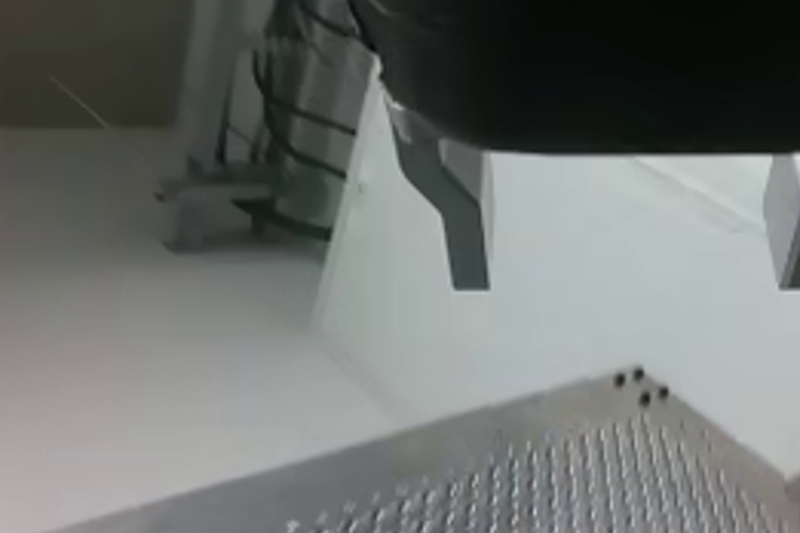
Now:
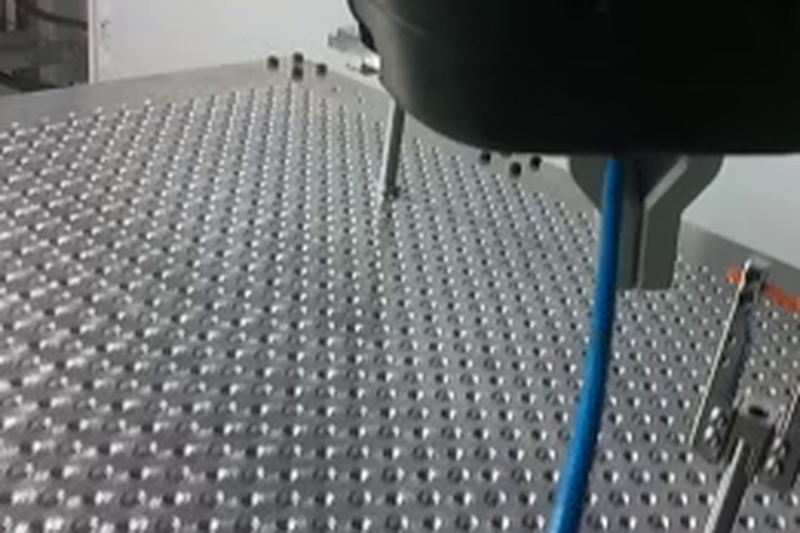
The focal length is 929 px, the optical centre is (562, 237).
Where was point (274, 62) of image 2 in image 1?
[620, 379]
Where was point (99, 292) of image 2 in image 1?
out of view
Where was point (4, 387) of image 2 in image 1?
out of view
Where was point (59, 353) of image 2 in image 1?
out of view
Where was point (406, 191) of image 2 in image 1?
out of view
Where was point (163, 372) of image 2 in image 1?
out of view
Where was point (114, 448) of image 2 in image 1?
out of view
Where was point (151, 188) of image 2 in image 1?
out of view
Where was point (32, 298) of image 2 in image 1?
out of view
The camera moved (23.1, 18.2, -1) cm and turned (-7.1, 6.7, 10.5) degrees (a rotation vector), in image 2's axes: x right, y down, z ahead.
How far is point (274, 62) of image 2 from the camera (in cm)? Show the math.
In image 1: (620, 379)
Lens distortion: small
Corrected for the turn = (620, 379) rotated by (7.1, -6.7, -10.5) degrees = (526, 260)
Shift in x = 526 - 274 = 252 px
Pixels from centre = 526 - 562 = -36 px
Depth = (focal length * move right - pixels from centre * move ahead) / shift = (929 * 23.1 - (-36) * (-1)) / 252 = (21459.9 - 36) / 252 = 21423.9 / 252 = 85.0 cm
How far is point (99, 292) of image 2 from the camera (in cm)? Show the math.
In image 1: out of view, so can't triangulate
Depth by eye: about 47.7 cm
